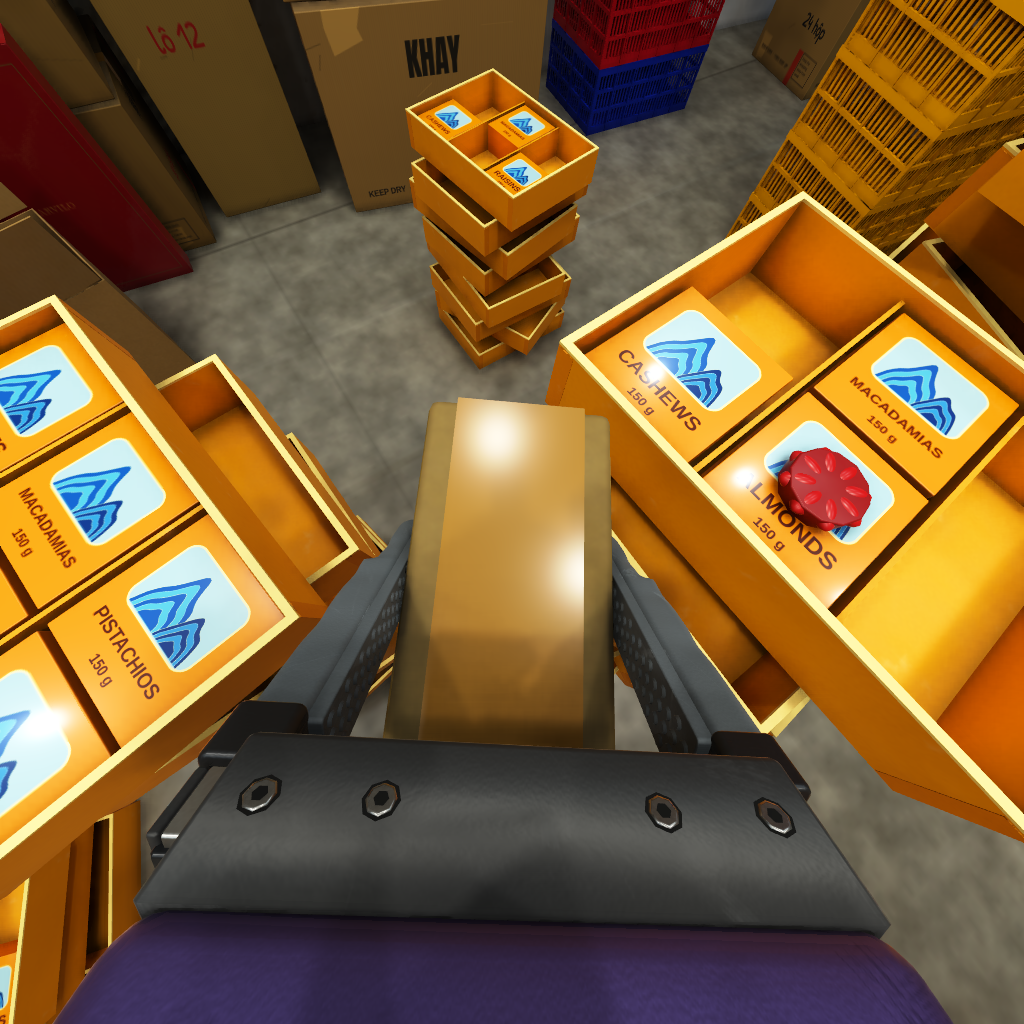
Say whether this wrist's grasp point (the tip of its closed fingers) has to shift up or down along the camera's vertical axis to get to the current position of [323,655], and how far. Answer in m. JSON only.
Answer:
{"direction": "down", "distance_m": 0.018}

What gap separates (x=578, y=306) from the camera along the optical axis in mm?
1532

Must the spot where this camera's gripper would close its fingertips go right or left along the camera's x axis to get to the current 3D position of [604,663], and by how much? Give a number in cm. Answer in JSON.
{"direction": "right", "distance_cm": 3.0}

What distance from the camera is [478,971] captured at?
0.035m

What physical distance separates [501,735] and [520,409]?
4.27 inches

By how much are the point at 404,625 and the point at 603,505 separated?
0.254ft

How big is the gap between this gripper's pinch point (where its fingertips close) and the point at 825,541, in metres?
0.227

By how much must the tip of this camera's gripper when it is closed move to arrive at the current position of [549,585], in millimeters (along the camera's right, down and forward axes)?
(14, 10, -44)

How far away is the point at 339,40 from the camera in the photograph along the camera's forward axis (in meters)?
1.164

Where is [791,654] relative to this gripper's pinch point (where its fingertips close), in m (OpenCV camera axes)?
(0.199, 0.086, 0.098)

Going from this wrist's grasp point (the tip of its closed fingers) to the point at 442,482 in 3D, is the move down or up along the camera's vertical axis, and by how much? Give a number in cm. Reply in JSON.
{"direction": "up", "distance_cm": 2.5}

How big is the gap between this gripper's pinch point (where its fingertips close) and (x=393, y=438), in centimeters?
123.9

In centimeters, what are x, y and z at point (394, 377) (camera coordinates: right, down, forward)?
(-43.1, -49.3, 137.9)

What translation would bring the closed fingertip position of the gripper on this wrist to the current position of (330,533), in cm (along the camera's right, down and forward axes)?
(-21.1, 1.1, 27.3)

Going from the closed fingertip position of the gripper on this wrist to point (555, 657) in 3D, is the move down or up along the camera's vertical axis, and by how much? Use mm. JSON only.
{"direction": "down", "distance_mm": 31}

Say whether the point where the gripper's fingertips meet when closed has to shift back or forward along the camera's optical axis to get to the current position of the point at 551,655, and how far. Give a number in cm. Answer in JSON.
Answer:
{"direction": "back", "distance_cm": 5.1}

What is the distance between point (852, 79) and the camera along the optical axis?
3.737 feet

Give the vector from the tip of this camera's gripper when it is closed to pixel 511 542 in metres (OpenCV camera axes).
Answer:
(0.001, -0.004, -0.041)

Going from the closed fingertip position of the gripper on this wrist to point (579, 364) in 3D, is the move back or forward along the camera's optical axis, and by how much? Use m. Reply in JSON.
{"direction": "forward", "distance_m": 0.099}

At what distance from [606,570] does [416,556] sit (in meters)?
0.063
